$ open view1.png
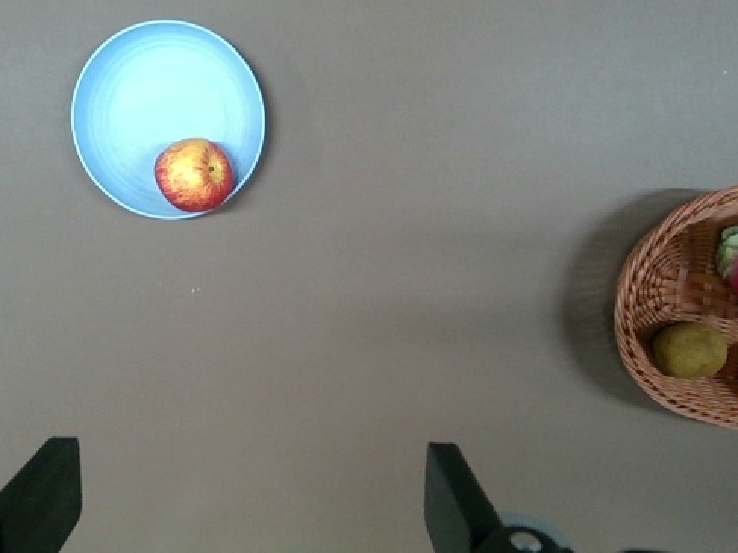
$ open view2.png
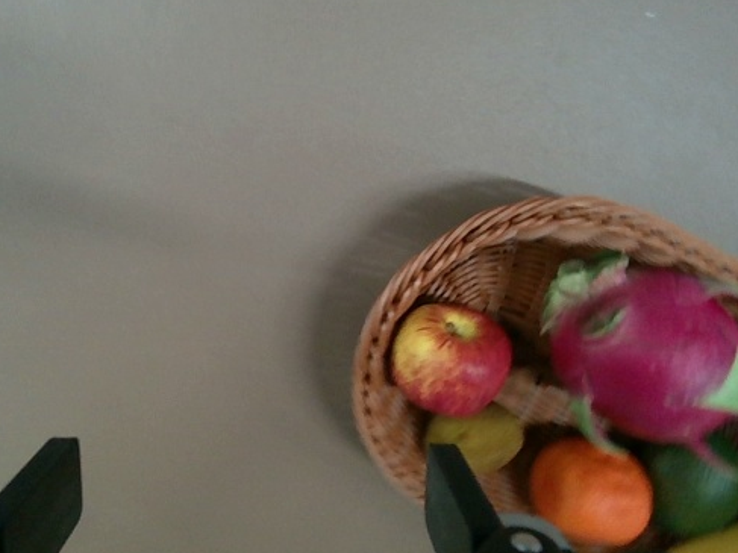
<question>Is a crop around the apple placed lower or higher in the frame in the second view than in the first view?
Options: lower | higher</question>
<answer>lower</answer>
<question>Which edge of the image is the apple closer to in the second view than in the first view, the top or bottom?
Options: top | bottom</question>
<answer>bottom</answer>
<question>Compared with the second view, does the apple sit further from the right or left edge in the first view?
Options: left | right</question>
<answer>right</answer>
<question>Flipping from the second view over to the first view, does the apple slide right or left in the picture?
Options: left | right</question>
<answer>left</answer>
